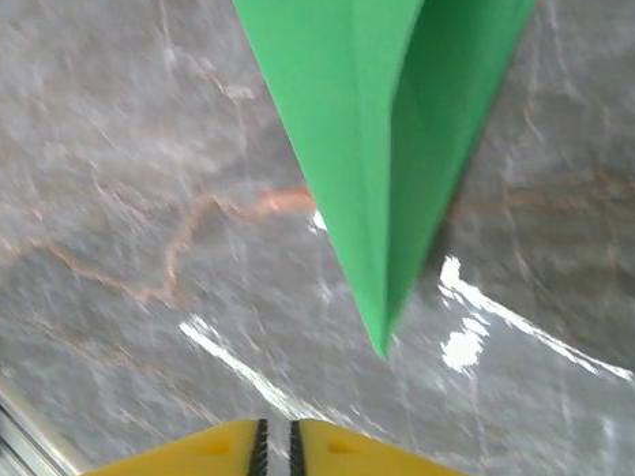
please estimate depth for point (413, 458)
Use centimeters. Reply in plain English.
7.5 centimetres, roughly.
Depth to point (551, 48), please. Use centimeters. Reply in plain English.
That's 9.7 centimetres.
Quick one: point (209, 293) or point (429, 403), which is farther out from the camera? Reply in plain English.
Point (209, 293) is the farther one.
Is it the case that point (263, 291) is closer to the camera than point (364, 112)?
Nope.
